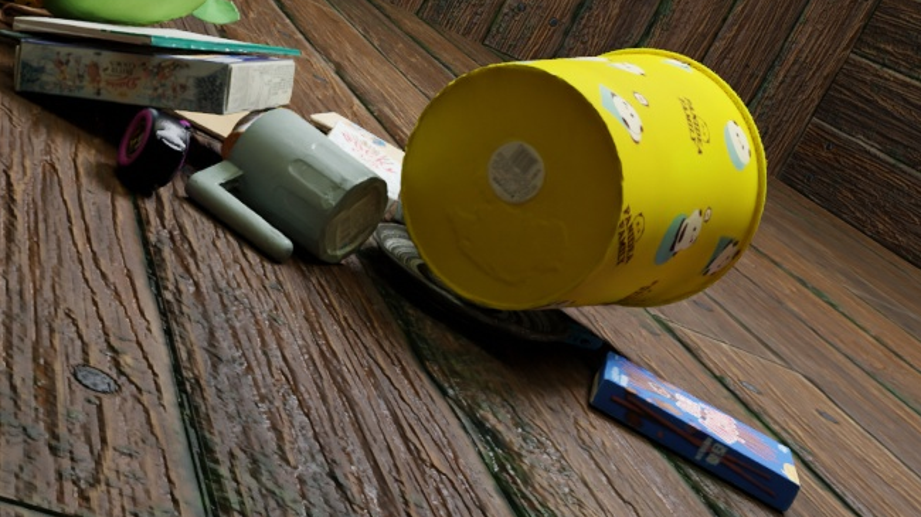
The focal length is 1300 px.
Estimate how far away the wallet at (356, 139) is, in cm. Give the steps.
Edge pixels: (310, 116), (400, 166)
Actual span ≈ 11.3 cm
Span in the image = √((400 − 310)² + (166 − 116)²) = 103 px
Depth = focal length × actual span / span in the image = 1300 × 11.3 / 103 = 142.6 cm
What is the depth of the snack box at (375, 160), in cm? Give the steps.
Edge pixels: (333, 123), (399, 219)
Actual span ≈ 11.3 cm
Span in the image = √((399 − 333)² + (219 − 123)²) = 116 px
Depth = focal length × actual span / span in the image = 1300 × 11.3 / 116 = 126.6 cm
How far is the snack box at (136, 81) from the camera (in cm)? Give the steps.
Edge pixels: (14, 67), (293, 89)
Actual span ≈ 23.5 cm
Span in the image = √((293 − 14)² + (89 − 67)²) = 280 px
Depth = focal length × actual span / span in the image = 1300 × 23.5 / 280 = 109.1 cm
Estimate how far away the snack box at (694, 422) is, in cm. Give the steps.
Edge pixels: (597, 376), (798, 488)
Actual span ≈ 17.4 cm
Span in the image = √((798 − 597)² + (488 − 376)²) = 230 px
Depth = focal length × actual span / span in the image = 1300 × 17.4 / 230 = 98.3 cm
